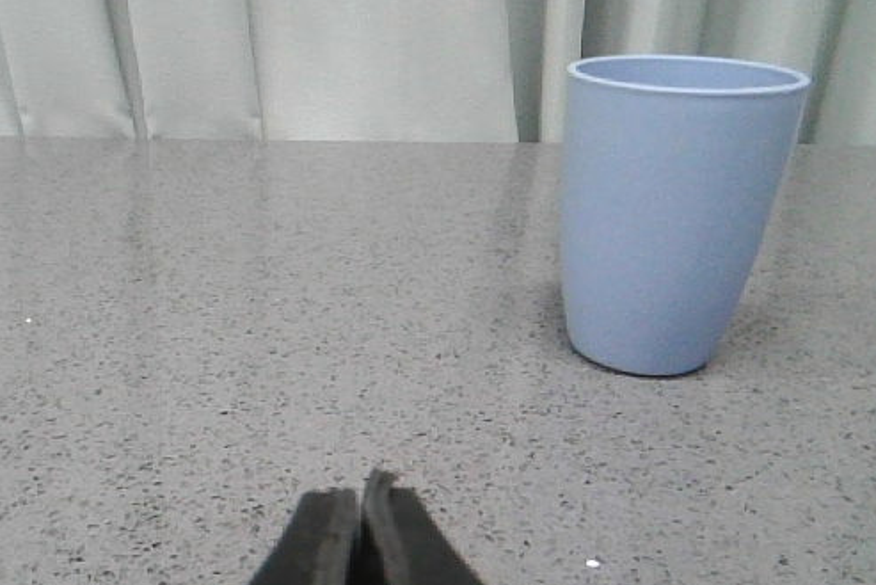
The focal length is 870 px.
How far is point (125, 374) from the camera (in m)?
0.325
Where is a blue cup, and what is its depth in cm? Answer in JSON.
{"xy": [676, 216], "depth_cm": 28.7}
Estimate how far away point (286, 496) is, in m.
0.256
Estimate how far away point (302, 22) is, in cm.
64.3
